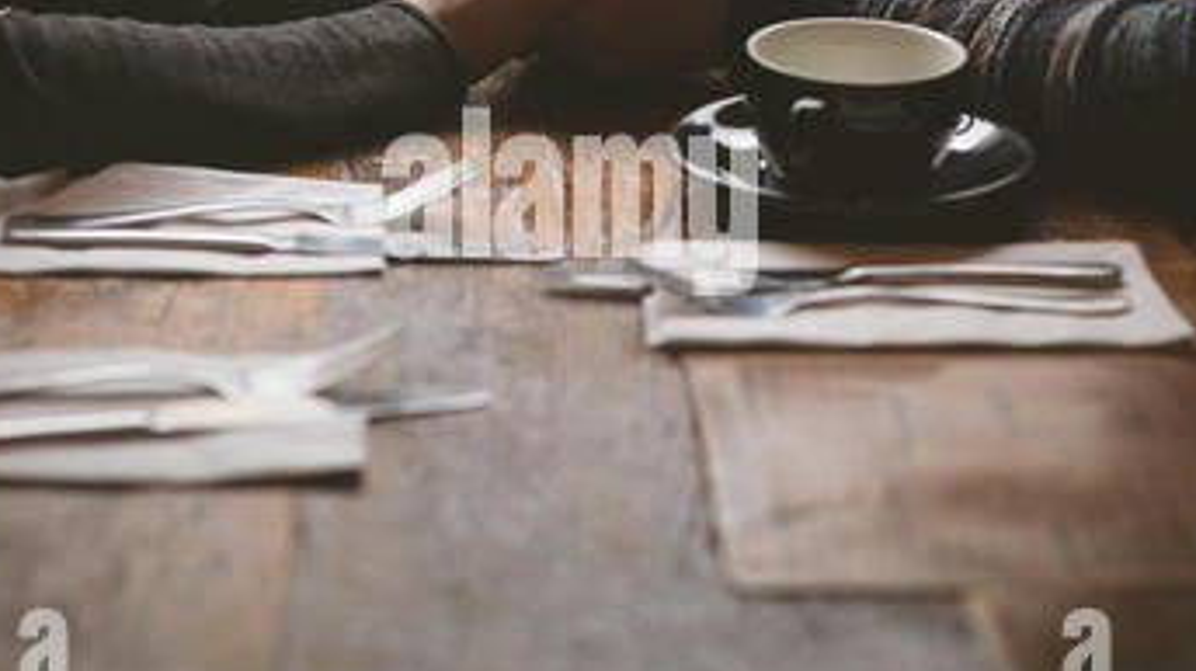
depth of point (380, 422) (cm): 89
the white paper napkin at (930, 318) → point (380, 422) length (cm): 21
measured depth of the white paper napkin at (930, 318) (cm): 96
